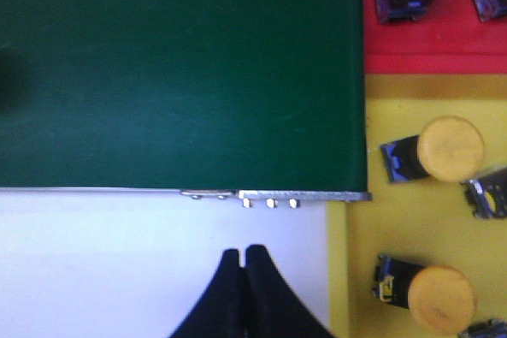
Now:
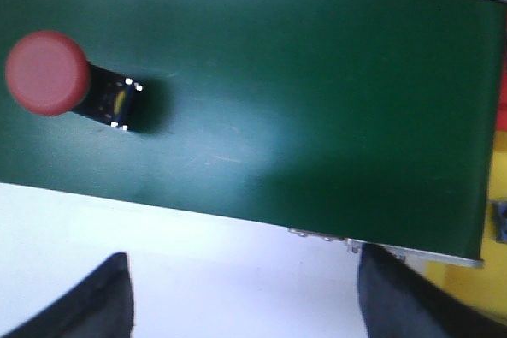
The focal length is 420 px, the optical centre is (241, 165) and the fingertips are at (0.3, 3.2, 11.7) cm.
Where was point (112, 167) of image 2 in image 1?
out of view
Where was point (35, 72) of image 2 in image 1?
out of view
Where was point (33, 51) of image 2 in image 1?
out of view
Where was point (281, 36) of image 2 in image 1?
out of view
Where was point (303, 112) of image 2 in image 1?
[147, 70]
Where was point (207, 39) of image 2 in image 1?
[37, 6]
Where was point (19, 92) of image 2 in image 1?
out of view
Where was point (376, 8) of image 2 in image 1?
out of view
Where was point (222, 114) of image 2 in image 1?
[63, 82]
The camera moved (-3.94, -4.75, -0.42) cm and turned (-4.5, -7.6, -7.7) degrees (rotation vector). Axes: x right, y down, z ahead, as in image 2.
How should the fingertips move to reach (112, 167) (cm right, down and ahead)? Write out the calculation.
Same point in image 1: out of view, so can't triangulate
Depth by eye ≈ 26.0 cm
Right of the camera = (x - centre x) × depth / focal length = (112 - 241) × 26.0 / 420 = -8.0 cm
Down from the camera = (y - centre y) × depth / focal length = (167 - 165) × 26.0 / 420 = 0.1 cm
From the fingertips = (right, down, depth) - fingertips = (-8.0, 0.1, 26.0) - (0.3, 3.2, 11.7) = (-8.3, -3.1, 14.3) cm
Between the fingers? no
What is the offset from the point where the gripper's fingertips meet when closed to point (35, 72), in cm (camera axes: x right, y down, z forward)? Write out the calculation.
Same point in image 1: out of view, so can't triangulate
Depth by eye ≈ 18.3 cm
Right of the camera = (x - centre x) × depth / focal length = (35 - 241) × 18.3 / 420 = -9.0 cm
Down from the camera = (y - centre y) × depth / focal length = (72 - 165) × 18.3 / 420 = -4.1 cm
From the fingertips = (right, down, depth) - fingertips = (-9.0, -4.1, 18.3) - (0.3, 3.2, 11.7) = (-9.3, -7.3, 6.6) cm
Between the fingers? no
